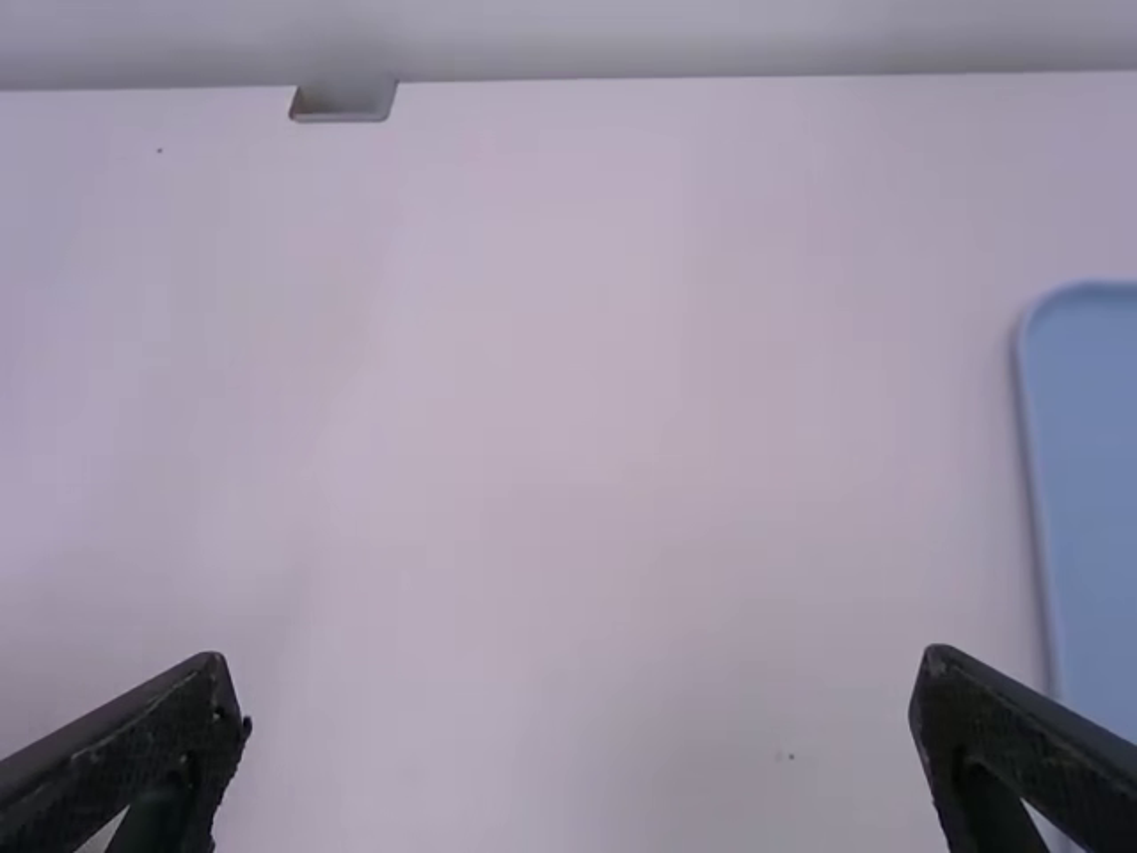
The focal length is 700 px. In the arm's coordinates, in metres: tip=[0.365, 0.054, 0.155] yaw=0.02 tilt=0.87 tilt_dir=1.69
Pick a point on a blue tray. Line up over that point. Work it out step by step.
Blue tray: at (1079, 333)
Going straight down, the gripper lands at: (637, 722)
Error right in the image ≈ 0.202 m
Error up in the image ≈ 0.156 m
Image right, in the arm's axes = (cos(yaw), sin(yaw)) = (cos(0.02), sin(0.02)) = (1.000, 0.020)
Image up, in the arm's axes = (-sin(yaw), cos(yaw)) = (-0.020, 1.000)
Move = error right × image right + error up × image up = 0.202 × (1.000, 0.020) + 0.156 × (-0.020, 1.000) = (0.199, 0.160) m
New position = tip + move = (0.365, 0.054) + (0.199, 0.160) = (0.564, 0.214) m
Length of the move = √(0.199² + 0.160²) = 0.255 m
Already lined up (within 0.02 m)? 0.255 ≥ 0.02, so no
